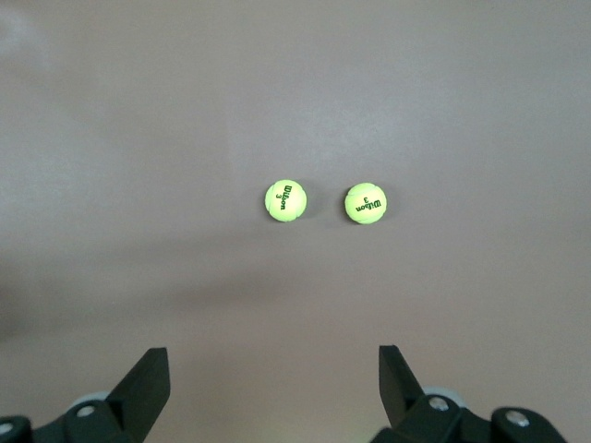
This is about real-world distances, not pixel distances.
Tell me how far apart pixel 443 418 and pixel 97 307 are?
690mm

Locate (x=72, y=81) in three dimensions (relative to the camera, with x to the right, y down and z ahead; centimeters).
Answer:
(-37.7, -23.7, 59.3)

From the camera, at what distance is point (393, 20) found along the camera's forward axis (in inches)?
23.22

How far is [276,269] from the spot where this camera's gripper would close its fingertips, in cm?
48.3

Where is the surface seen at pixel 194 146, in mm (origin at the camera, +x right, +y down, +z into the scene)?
(-177, -132, 612)

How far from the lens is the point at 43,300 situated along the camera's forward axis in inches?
25.31

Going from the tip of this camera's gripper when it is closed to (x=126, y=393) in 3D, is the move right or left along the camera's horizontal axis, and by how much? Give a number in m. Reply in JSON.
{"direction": "left", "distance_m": 0.044}

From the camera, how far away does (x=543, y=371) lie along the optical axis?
2.243 ft

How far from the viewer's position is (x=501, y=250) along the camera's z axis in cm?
64.9

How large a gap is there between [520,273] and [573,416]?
1.044 ft

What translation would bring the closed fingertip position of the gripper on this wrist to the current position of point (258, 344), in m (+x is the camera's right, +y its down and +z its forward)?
(-0.063, 0.167, 0.500)

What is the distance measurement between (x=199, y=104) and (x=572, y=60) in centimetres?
63.9

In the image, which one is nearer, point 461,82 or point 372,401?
point 461,82

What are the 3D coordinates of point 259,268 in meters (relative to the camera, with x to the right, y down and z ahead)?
(-0.069, 0.081, 0.644)

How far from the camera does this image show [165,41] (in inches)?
23.10

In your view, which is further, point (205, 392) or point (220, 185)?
point (205, 392)

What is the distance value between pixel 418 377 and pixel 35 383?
2.374 ft

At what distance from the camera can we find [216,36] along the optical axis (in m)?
0.587

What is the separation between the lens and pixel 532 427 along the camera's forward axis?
92mm

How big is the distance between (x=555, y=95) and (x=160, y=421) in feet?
3.062

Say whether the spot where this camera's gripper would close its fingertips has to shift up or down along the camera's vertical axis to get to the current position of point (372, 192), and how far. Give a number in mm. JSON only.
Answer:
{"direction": "up", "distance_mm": 109}

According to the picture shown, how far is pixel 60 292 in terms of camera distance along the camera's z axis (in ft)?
2.104

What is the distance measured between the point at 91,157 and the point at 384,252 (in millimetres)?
539

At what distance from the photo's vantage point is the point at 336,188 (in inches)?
24.72

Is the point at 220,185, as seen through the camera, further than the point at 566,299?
No
